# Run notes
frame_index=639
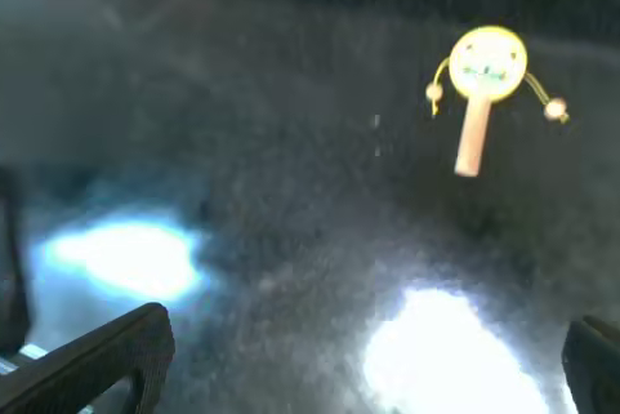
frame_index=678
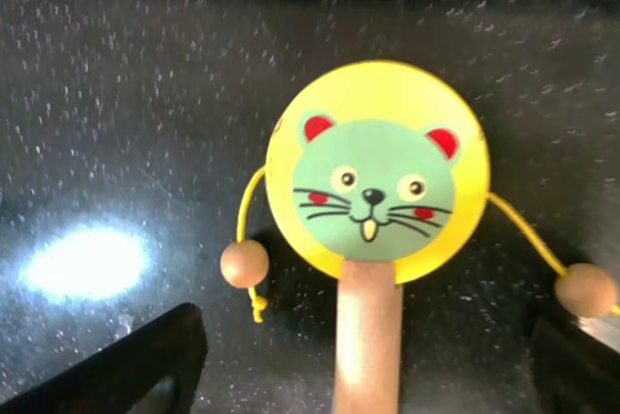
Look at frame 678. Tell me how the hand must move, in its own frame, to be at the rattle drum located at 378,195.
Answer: The arm brings its fingertips to the rattle drum located at 378,195 by translating the gripper 0.1 cm right, 3.0 cm up and 0.5 cm forward.
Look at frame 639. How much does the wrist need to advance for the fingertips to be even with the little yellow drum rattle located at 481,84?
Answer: Only counting the approach direction, the little yellow drum rattle located at 481,84 is forward of the fingertip plane by 22.7 cm.
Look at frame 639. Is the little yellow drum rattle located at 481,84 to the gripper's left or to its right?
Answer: Compared with the jaws, the little yellow drum rattle located at 481,84 is off to the right.
